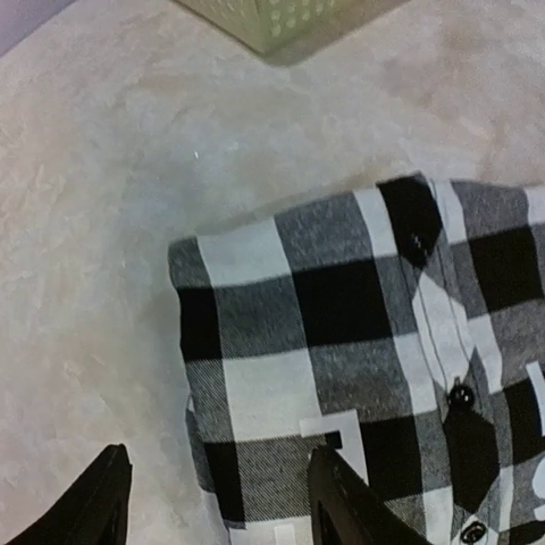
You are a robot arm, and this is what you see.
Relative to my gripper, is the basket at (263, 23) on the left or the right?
right
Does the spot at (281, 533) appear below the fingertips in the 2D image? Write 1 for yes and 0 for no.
1
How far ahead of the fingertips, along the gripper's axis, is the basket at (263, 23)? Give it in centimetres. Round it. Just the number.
22
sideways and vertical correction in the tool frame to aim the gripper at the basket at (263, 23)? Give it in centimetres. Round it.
right 3 / up 14
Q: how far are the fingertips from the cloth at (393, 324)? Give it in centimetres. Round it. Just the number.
11
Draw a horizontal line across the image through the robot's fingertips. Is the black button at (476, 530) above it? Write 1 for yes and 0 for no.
0
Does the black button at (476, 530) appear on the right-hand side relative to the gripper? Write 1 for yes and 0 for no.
1
